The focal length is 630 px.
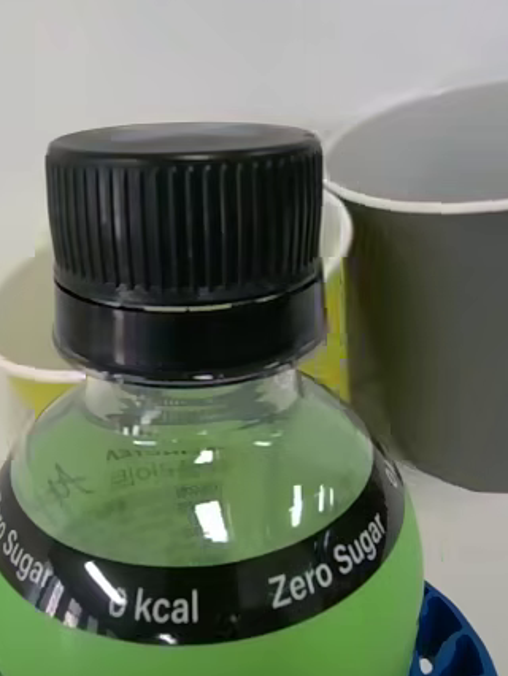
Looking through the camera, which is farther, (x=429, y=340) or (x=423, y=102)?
(x=423, y=102)

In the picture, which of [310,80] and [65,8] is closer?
[65,8]

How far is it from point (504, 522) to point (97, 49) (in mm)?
400

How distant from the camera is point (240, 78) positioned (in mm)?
414

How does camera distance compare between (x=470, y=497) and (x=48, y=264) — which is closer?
(x=48, y=264)

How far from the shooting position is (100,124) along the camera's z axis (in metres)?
0.40

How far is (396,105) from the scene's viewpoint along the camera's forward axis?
45.6 cm

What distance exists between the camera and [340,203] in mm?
341

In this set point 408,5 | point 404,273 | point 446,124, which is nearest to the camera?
point 404,273

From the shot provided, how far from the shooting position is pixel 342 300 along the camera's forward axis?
1.063ft

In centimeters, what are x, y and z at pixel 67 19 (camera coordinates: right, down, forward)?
(-11.0, -18.7, 36.6)

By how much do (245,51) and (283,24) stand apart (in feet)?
0.10

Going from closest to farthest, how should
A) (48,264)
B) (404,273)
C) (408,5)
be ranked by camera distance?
(404,273), (48,264), (408,5)

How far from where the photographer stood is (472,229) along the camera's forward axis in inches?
12.32

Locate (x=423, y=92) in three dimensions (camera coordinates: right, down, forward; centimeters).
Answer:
(12.0, -17.5, 46.2)

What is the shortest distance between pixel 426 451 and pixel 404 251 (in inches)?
6.92

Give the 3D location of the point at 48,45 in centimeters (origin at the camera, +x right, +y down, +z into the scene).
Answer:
(-12.2, -17.4, 36.7)

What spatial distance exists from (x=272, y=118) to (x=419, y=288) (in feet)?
0.54

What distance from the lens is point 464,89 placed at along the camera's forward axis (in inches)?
18.08

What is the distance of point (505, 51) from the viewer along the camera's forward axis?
467mm

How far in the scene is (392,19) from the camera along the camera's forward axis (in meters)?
0.43

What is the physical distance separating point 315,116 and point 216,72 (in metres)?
0.08

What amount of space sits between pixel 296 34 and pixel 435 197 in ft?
0.53
